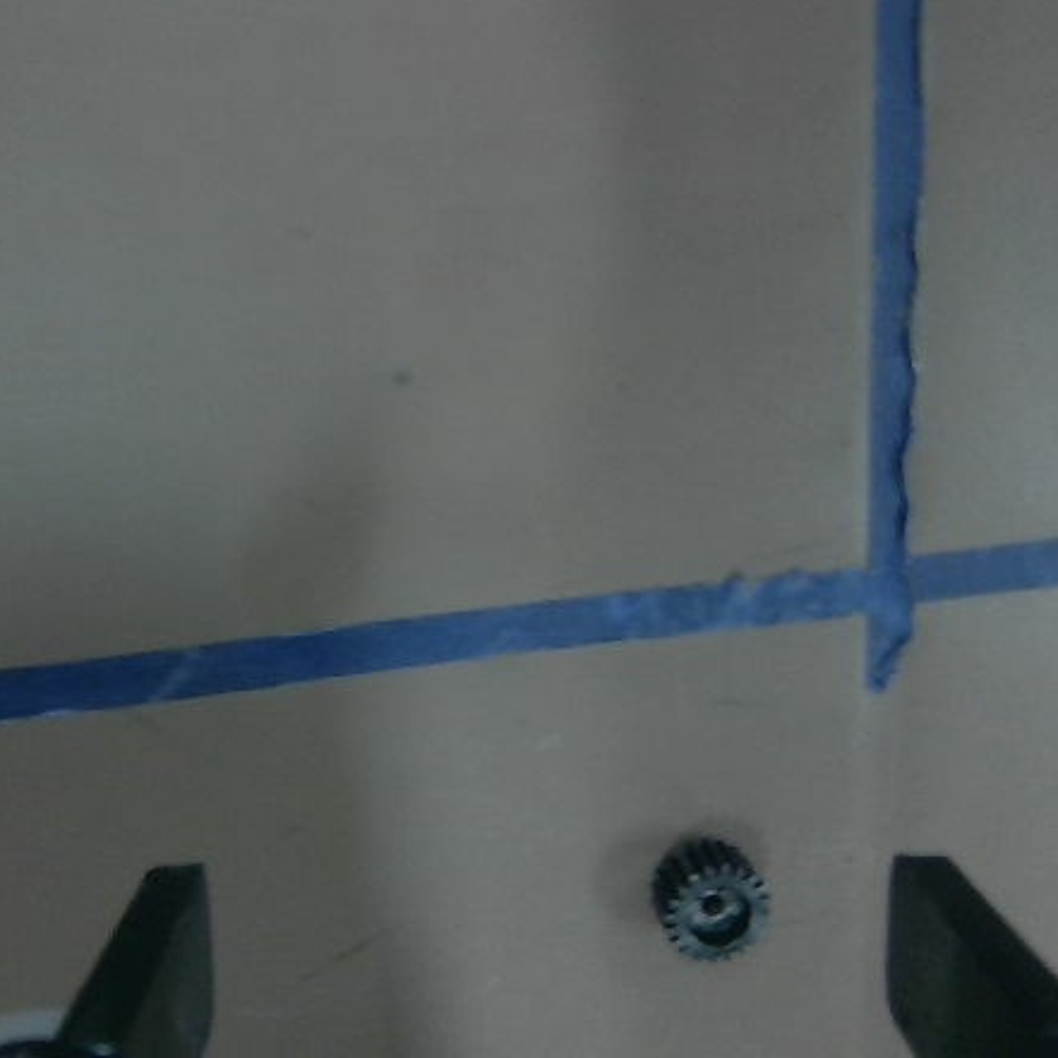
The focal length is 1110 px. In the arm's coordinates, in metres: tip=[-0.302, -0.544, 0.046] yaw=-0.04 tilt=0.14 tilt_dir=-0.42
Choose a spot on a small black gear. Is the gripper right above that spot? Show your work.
Small black gear: pixel (706, 888)
Where the gripper would land: (482, 735)
Gap right in the image ≈ 0.043 m
Gap up in the image ≈ -0.033 m
Image right, in the arm's axes = (cos(yaw), sin(yaw)) = (cos(-0.04), sin(-0.04)) = (0.999, -0.040)
Image up, in the arm's axes = (-sin(yaw), cos(yaw)) = (0.040, 0.999)
Move = gap right × image right + gap up × image up = 0.043 × (0.999, -0.040) + (-0.033) × (0.040, 0.999) = (0.042, -0.035) m
New position = tip + move = (-0.302, -0.544) + (0.042, -0.035) = (-0.260, -0.579) m
Distance to move = √(0.042² + (-0.035)²) = 0.055 m
Lined up (within 0.02 m)? 0.055 ≥ 0.02, so no
